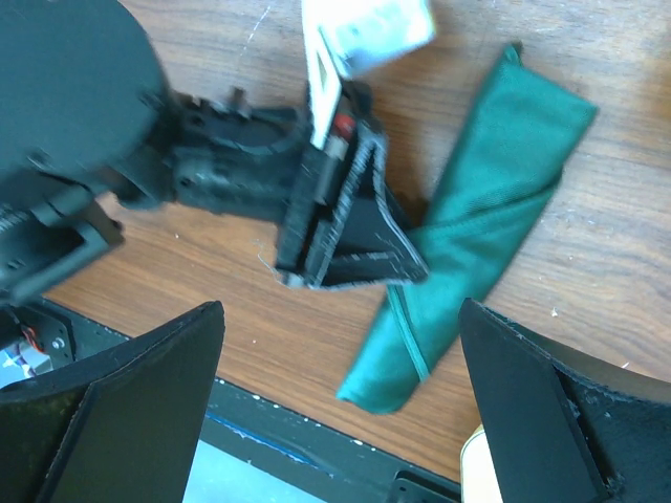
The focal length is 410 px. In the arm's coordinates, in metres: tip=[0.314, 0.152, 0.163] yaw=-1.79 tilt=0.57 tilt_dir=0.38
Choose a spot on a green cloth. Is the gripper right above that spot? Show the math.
Green cloth: pixel (525, 125)
Going straight down, the gripper lands at: (396, 228)
Error right in the image ≈ 0.059 m
Error up in the image ≈ 0.053 m
Image right, in the arm's axes = (cos(yaw), sin(yaw)) = (cos(-1.79), sin(-1.79)) = (-0.217, -0.976)
Image up, in the arm's axes = (-sin(yaw), cos(yaw)) = (0.976, -0.217)
Move = error right · image right + error up · image up = 0.059 · (-0.217, -0.976) + 0.053 · (0.976, -0.217) = (0.039, -0.069) m
Goal = tip + move = (0.314, 0.152) + (0.039, -0.069) = (0.353, 0.083) m
Length of the move = √(0.039² + (-0.069)²) = 0.079 m
Lined up (within 0.02 m)? 0.079 ≥ 0.02, so no
